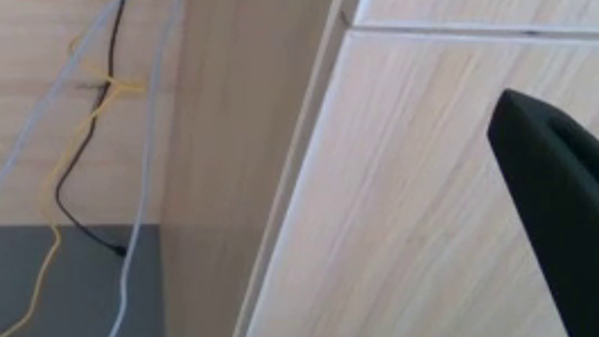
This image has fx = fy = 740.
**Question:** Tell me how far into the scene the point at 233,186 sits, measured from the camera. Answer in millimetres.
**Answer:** It's roughly 612 mm from the lens.

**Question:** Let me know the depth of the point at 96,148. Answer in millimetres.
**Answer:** 1095 mm, roughly.

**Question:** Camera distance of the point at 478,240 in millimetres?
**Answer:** That's 519 mm.

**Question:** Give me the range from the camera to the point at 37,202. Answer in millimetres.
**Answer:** The point at 37,202 sits about 1162 mm away.

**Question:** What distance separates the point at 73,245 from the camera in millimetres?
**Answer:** Roughly 1184 mm.

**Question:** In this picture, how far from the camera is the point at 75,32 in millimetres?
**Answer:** The camera is 935 mm from the point at 75,32.

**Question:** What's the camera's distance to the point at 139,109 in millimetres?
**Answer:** That's 1053 mm.

